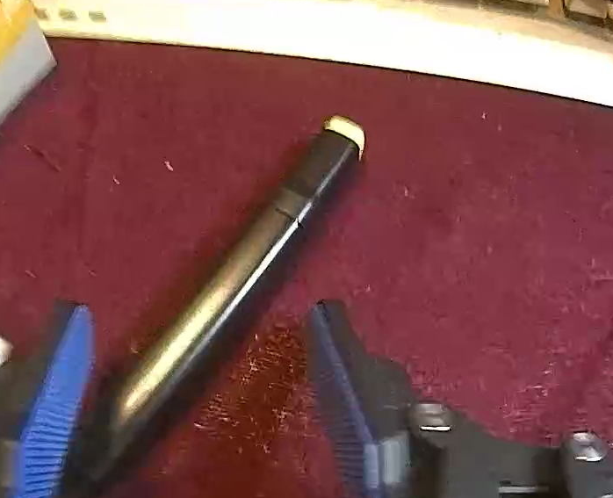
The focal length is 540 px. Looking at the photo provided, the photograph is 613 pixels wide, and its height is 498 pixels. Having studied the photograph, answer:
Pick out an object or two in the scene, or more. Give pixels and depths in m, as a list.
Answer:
- black marker (223,291): 0.131 m

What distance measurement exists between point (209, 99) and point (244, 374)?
93 millimetres

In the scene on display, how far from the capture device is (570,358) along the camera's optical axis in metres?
0.132

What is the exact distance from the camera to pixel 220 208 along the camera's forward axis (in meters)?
0.156

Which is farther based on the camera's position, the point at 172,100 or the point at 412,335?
the point at 172,100

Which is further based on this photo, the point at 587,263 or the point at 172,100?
the point at 172,100

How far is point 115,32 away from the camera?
0.191m

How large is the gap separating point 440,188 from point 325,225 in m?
0.037

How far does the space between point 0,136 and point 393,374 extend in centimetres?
16.0

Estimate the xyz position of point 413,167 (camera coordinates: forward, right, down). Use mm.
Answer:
(161, 33, -24)

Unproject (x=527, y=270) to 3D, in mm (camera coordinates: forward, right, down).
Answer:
(145, 63, 7)

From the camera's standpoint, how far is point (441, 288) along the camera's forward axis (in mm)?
143

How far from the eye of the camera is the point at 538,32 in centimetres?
17.8

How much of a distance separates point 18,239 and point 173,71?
3.19 inches

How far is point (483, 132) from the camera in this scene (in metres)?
0.166

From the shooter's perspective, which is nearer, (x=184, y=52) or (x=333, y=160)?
(x=333, y=160)

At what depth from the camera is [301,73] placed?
179 millimetres

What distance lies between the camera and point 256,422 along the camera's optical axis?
0.129 metres
